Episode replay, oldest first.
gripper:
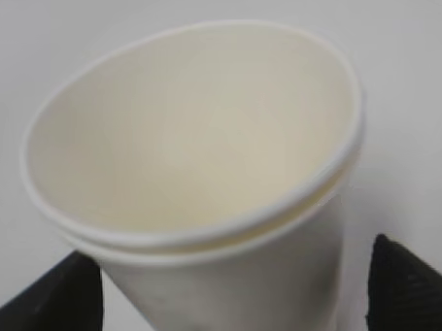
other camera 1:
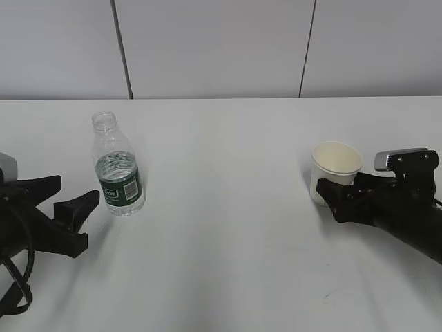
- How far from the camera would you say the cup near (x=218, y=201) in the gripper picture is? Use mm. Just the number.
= 140
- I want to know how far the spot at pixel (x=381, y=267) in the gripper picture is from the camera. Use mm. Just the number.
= 109
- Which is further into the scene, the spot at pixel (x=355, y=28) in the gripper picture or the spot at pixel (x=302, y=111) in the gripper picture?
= spot at pixel (x=355, y=28) in the gripper picture
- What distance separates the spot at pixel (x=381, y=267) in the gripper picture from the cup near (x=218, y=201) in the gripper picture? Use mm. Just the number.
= 51
